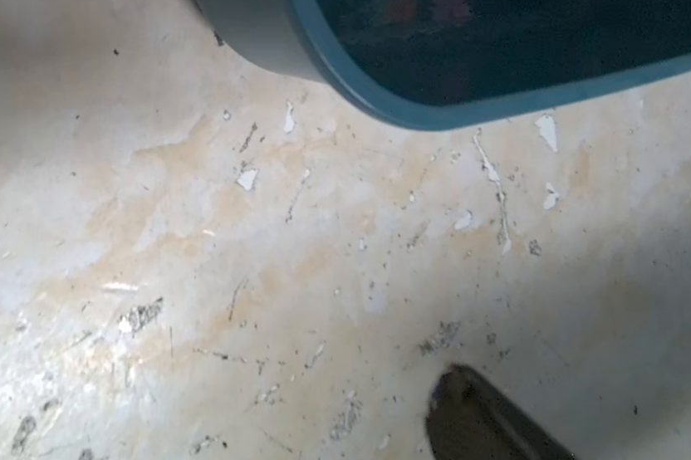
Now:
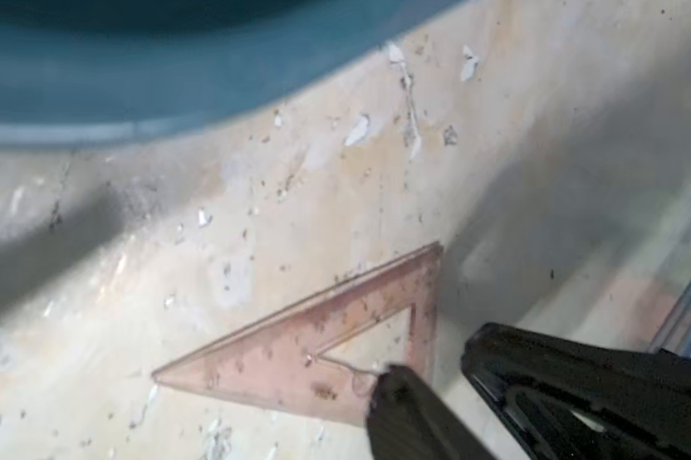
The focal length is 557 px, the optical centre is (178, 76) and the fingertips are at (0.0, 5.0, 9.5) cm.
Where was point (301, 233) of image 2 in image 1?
[420, 280]
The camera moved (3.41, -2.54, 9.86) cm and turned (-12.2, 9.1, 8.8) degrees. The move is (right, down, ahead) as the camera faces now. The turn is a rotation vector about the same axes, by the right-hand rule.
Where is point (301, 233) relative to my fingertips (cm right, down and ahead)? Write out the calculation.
Match in image 1: (420, 280)
Lens distortion: small
With the camera's turn undone = (420, 280) rotated by (12.2, -9.1, -8.8) degrees = (329, 118)
Shift in y = 118 − 233 = -115 px
Pixels from centre = 118 − 76 = 42 px
Depth = (focal length × move down − pixels from centre × move ahead) / shift = (557 × (-2.54) − 42 × 9.86) / (-115) = (-1414.78 − 414.12) / (-115) = -1828.9 / (-115) = 15.9 cm
Right of the camera ≈ 3.5 cm
Down from the camera ≈ 4.2 cm
From the fingertips = (right, down, depth) − fingertips = (3.5, 4.2, 15.9) − (0.0, 5.0, 9.5) = (3.5, -0.8, 6.4) cm
Would the fingertips close on that exact spot? no
